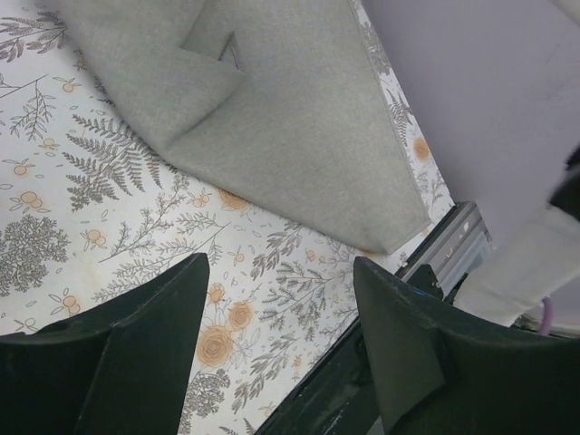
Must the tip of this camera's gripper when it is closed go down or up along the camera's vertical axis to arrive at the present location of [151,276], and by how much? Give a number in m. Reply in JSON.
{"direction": "down", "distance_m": 0.037}

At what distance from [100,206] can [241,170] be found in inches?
6.11

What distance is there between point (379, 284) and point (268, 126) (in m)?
0.362

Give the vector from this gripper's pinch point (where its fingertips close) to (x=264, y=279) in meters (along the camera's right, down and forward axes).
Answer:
(-0.020, 0.051, 0.266)

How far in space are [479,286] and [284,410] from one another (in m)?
0.257

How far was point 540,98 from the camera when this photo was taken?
1.652 ft

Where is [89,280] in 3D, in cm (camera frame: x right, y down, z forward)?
(-17.5, 5.4, 31.9)

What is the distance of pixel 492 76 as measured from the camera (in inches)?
20.91

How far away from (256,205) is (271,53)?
202 millimetres

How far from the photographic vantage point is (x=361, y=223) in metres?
0.510

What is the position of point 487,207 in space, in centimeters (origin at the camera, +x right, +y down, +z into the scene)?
(38.4, -2.4, 66.3)

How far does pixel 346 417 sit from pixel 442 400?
45.2cm

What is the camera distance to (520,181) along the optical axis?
0.592 meters

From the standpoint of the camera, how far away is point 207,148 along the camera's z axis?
395 mm

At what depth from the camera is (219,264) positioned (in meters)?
0.388

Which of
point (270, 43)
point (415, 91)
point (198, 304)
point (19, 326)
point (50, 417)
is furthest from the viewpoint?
point (415, 91)

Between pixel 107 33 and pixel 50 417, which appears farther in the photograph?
pixel 107 33

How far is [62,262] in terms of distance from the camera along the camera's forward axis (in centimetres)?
30.9

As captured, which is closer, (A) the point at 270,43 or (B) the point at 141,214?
(B) the point at 141,214

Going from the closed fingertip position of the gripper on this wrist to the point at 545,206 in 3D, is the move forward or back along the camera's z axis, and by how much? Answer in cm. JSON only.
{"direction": "forward", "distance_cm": 12.2}

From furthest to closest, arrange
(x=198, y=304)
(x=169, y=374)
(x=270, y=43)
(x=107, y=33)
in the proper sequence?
(x=270, y=43) → (x=107, y=33) → (x=198, y=304) → (x=169, y=374)

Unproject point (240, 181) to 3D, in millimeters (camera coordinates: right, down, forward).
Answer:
(-49, -45, 411)

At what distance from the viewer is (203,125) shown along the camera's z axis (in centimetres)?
39.5

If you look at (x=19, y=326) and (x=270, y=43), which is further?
(x=270, y=43)

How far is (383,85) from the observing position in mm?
574

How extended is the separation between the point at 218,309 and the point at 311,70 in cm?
34.1

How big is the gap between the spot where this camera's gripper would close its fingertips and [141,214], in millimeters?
245
